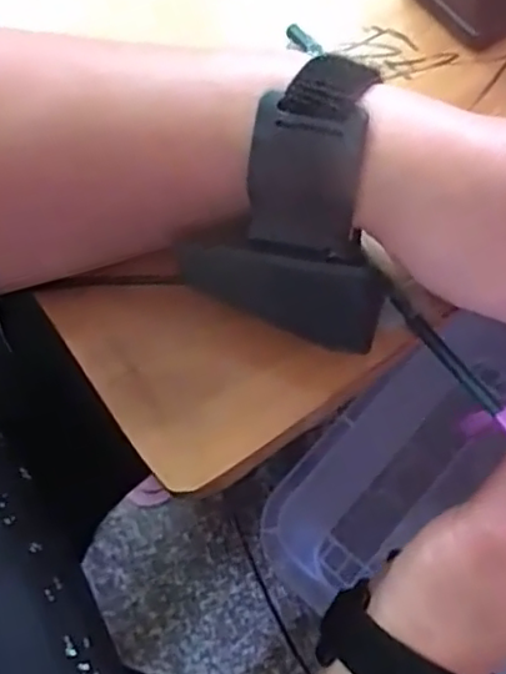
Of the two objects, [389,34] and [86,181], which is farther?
[389,34]

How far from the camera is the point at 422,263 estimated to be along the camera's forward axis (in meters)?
0.23

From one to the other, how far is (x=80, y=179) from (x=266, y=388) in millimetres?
101

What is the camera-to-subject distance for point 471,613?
242 mm

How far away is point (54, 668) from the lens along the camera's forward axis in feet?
0.76

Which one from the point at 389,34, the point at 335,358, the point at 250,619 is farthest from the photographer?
the point at 250,619

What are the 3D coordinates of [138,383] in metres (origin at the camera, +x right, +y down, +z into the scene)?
(-0.044, 0.019, 0.285)

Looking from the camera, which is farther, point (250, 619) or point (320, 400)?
point (250, 619)

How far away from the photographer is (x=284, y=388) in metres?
0.28

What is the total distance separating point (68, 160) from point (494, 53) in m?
0.20

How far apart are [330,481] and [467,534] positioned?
0.48m

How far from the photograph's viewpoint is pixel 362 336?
0.822 feet

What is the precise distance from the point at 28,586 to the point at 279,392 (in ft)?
0.36

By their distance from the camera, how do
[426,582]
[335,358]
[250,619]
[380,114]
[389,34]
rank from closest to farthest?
[380,114] < [426,582] < [335,358] < [389,34] < [250,619]

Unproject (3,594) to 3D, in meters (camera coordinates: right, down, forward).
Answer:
(-0.079, 0.082, 0.232)

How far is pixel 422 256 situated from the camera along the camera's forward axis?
23.2 cm

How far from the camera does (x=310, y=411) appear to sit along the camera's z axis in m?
0.27

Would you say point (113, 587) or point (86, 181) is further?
point (113, 587)

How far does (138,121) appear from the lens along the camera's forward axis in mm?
240

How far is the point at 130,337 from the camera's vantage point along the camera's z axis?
0.946ft

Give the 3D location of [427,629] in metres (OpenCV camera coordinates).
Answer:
(0.062, 0.104, 0.246)

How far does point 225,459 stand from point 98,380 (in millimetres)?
61

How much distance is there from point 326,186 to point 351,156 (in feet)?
0.04
